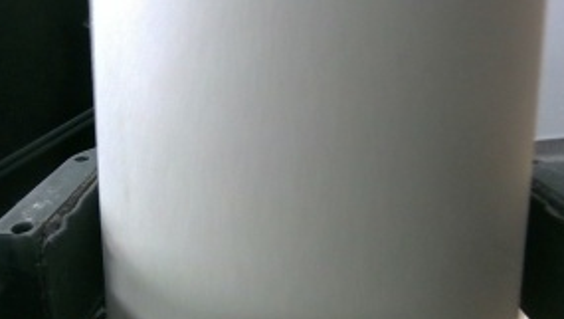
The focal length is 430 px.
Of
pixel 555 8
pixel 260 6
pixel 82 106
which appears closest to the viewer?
pixel 260 6

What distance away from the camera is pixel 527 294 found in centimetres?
8.4

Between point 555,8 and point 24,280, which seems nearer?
point 24,280

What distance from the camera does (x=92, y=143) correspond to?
1271 millimetres

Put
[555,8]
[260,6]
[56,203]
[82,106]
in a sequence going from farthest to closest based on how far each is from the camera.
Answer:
[555,8]
[82,106]
[56,203]
[260,6]

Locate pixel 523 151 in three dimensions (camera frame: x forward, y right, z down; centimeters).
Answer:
(6.4, 3.5, -0.1)

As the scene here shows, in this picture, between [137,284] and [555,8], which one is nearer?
[137,284]

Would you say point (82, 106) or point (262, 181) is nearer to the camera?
point (262, 181)

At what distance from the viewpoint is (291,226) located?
0.056 m

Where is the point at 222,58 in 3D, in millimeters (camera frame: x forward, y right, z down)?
(52, -7, -12)

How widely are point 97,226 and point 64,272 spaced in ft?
0.038

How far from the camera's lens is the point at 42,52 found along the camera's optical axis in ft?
3.884

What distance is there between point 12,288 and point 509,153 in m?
0.076

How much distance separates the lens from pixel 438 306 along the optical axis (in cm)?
6.3

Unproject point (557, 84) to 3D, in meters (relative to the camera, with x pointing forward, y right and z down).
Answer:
(1.524, 0.954, -0.263)

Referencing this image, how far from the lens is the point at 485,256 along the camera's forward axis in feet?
0.213

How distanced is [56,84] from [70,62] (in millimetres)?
77

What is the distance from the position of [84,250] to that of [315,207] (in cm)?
4.4

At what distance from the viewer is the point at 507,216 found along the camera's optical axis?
0.216 feet

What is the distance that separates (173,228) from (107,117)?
0.020 metres

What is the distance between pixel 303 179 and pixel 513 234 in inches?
1.44

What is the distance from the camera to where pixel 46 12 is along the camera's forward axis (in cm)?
118.7

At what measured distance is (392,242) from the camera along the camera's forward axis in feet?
0.191
